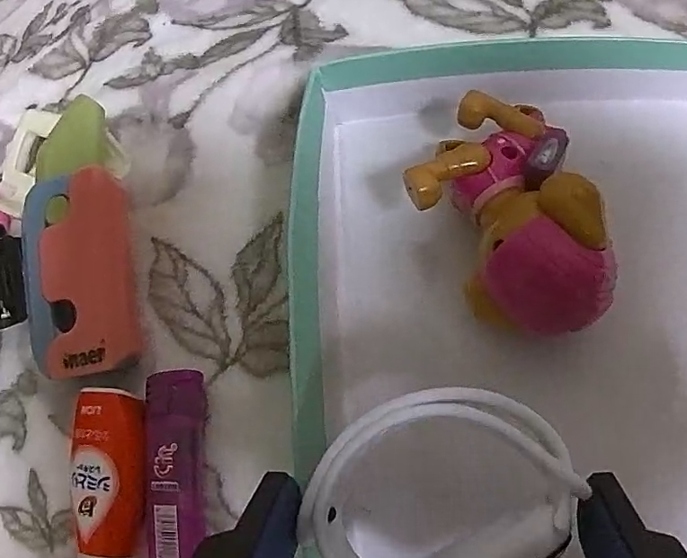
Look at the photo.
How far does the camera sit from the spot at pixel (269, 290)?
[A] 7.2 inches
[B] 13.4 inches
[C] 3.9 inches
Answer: A
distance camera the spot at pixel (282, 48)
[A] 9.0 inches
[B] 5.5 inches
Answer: A
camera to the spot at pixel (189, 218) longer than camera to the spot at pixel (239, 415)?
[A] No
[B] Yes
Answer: B
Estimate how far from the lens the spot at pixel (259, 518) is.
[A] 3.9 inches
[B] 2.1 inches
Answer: A
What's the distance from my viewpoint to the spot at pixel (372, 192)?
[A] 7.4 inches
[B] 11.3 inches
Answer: A
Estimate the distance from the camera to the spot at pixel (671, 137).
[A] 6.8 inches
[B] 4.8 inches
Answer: A
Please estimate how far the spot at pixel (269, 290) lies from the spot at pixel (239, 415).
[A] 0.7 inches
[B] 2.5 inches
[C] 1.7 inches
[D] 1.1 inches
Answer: C
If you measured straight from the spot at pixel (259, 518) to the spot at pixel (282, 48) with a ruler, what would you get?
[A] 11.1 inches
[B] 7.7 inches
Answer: B
